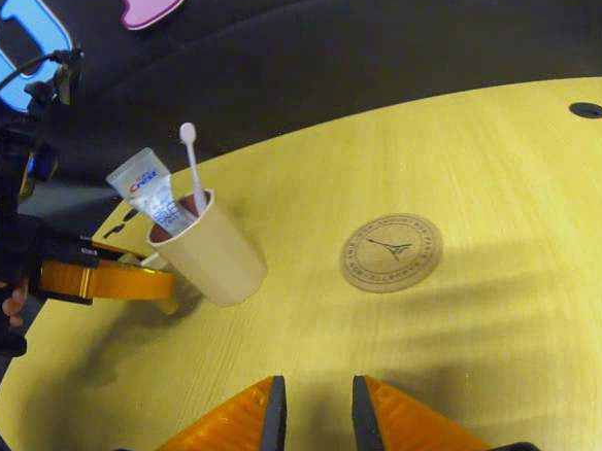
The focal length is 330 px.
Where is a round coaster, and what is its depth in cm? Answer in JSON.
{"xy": [394, 245], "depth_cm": 28.7}
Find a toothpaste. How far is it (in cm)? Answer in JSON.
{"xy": [141, 180], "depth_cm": 26.9}
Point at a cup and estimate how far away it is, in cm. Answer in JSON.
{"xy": [210, 252], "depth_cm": 26.8}
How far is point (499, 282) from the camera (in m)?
0.21
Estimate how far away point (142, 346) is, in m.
0.33
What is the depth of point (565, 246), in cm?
20.3
